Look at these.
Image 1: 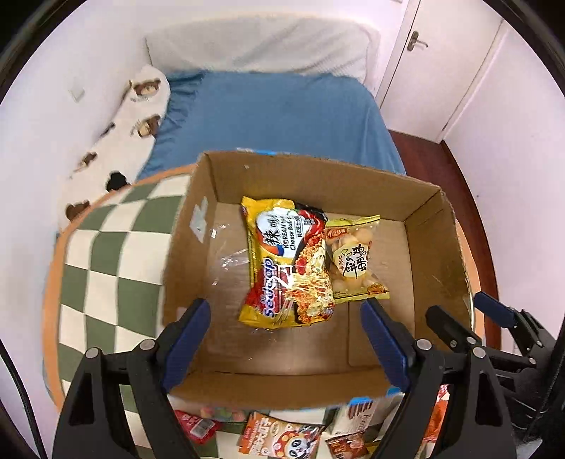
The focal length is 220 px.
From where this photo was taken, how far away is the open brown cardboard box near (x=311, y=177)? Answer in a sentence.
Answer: From the viewpoint of this photo, the open brown cardboard box near (x=311, y=177) is 0.258 meters away.
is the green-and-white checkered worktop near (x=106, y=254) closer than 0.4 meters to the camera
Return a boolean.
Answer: True
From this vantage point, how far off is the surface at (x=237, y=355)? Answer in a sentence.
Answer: Seen from the camera, the surface at (x=237, y=355) lies at a depth of 0.235 meters.
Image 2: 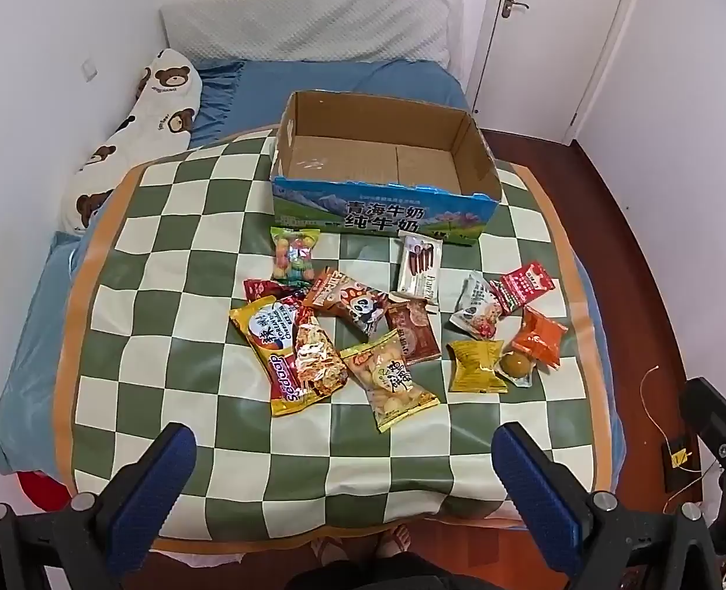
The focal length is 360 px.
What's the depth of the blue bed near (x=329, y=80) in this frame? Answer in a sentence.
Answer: Looking through the camera, the blue bed near (x=329, y=80) is about 1.424 meters away.
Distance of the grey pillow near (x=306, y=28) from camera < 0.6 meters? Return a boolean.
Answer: False
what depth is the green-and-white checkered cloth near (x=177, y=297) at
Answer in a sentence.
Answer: The camera's distance to the green-and-white checkered cloth near (x=177, y=297) comes out to 0.523 meters.
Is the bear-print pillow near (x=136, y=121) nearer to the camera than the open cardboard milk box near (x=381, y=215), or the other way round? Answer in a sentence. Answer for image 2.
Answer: Between the open cardboard milk box near (x=381, y=215) and the bear-print pillow near (x=136, y=121), the one more in the foreground is the open cardboard milk box.
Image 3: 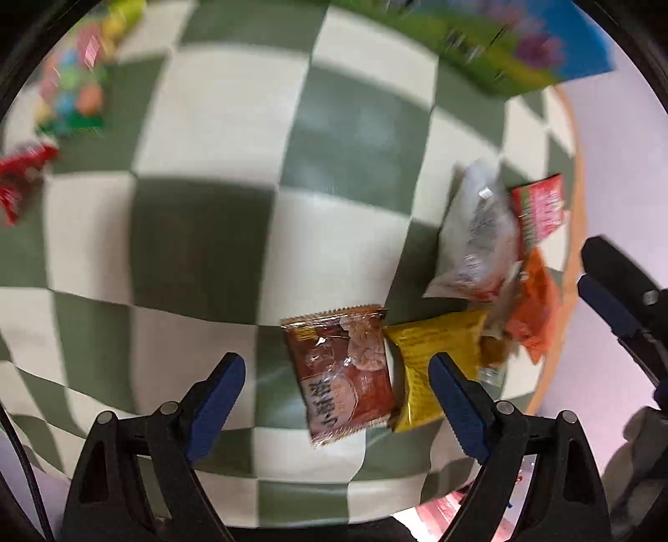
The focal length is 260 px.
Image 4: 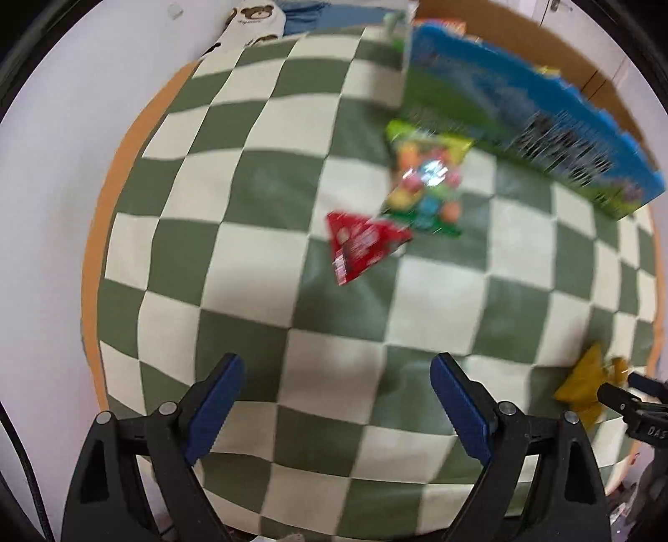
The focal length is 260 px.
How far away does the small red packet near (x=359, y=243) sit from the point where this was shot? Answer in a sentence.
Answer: Judging by eye, the small red packet near (x=359, y=243) is 0.196 meters from the camera.
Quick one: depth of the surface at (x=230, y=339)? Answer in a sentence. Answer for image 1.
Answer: From where the picture was taken, the surface at (x=230, y=339) is about 0.241 meters away.
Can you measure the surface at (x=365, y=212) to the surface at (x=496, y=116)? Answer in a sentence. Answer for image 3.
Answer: The distance from the surface at (x=365, y=212) to the surface at (x=496, y=116) is 0.157 meters.
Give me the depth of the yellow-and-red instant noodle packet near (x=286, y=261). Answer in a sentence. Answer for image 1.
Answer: In camera coordinates, the yellow-and-red instant noodle packet near (x=286, y=261) has a depth of 0.251 meters.
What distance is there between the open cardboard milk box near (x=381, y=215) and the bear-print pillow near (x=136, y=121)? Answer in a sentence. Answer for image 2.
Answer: The distance of the open cardboard milk box near (x=381, y=215) from the bear-print pillow near (x=136, y=121) is about 1.277 meters.
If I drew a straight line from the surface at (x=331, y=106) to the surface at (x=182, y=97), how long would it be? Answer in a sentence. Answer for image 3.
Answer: From the surface at (x=331, y=106) to the surface at (x=182, y=97) it is 0.082 meters.
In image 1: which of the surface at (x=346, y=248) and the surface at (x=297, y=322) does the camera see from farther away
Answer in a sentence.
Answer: As for the surface at (x=346, y=248) and the surface at (x=297, y=322), the farther away is the surface at (x=346, y=248).
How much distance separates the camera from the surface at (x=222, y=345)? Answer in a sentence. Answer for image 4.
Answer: The surface at (x=222, y=345) appears at a camera distance of 0.201 meters.
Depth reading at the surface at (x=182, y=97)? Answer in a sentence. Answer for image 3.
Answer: Along the camera's viewing axis, the surface at (x=182, y=97) is 0.089 meters out.
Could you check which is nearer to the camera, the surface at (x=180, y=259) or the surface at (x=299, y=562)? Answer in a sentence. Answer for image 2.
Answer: Of the surface at (x=180, y=259) and the surface at (x=299, y=562), the one in front from the camera's view is the surface at (x=180, y=259).
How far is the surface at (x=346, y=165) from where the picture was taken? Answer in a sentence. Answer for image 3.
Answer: From where the picture was taken, the surface at (x=346, y=165) is about 0.128 meters away.
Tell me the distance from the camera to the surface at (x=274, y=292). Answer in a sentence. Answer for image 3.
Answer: The distance between the lens and the surface at (x=274, y=292) is 0.133 meters.
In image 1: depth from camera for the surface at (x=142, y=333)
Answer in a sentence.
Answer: The distance from the camera to the surface at (x=142, y=333) is 0.229 meters.
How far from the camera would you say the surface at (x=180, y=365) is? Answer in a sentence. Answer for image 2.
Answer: The distance between the lens and the surface at (x=180, y=365) is 0.477 meters.
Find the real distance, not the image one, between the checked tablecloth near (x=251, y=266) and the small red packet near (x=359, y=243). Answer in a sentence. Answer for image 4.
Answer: As the crow flies, the checked tablecloth near (x=251, y=266) to the small red packet near (x=359, y=243) is 0.088 meters.
